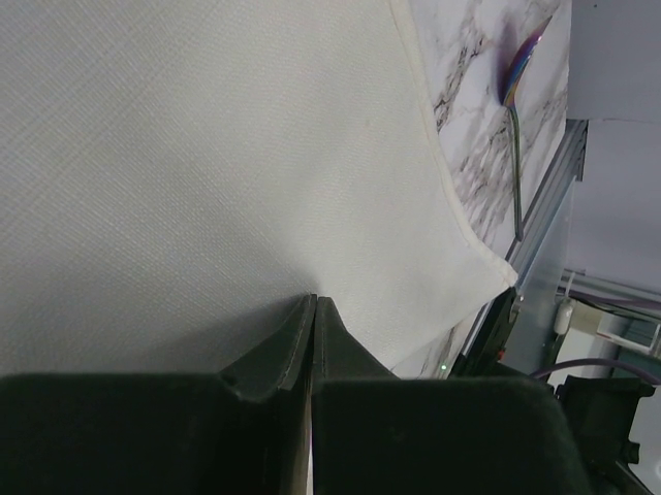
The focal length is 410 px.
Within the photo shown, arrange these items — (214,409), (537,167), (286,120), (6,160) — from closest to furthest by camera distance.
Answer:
(214,409)
(6,160)
(286,120)
(537,167)

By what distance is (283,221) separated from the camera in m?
0.131

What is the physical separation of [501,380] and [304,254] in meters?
0.113

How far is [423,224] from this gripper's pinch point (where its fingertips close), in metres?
0.085

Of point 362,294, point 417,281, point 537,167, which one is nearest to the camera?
point 362,294

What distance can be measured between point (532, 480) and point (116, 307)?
0.310 feet

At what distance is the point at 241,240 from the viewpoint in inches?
4.71

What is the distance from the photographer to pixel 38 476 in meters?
0.029

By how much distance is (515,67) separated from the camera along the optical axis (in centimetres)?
24.0

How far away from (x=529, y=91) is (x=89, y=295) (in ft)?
1.000

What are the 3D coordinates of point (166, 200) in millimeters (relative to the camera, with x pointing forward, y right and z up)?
(98, -41, 13)

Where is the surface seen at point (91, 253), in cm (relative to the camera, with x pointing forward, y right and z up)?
(8.8, -5.3, 0.0)

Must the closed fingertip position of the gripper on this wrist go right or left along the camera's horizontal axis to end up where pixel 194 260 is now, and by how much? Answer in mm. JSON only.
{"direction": "left", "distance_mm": 31}

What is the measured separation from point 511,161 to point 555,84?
0.095 m

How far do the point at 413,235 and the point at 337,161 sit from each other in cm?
7.4

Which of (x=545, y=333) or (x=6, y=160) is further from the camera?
(x=545, y=333)

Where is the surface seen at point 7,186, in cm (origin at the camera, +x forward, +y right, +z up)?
(7.4, -6.0, 1.2)

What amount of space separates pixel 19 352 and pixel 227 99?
7.4 centimetres

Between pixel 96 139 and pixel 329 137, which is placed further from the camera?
pixel 329 137

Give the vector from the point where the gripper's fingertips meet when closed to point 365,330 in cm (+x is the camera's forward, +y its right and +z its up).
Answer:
(4.2, 2.1, -1.8)

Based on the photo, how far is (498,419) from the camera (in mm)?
31

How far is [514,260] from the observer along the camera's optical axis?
38.8cm

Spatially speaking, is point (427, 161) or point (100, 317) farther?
point (427, 161)

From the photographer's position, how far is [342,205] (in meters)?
0.152

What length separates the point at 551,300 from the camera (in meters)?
0.619

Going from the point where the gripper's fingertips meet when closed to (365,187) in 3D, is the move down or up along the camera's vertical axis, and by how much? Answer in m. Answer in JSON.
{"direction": "up", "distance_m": 0.045}

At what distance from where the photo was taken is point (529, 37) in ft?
0.782
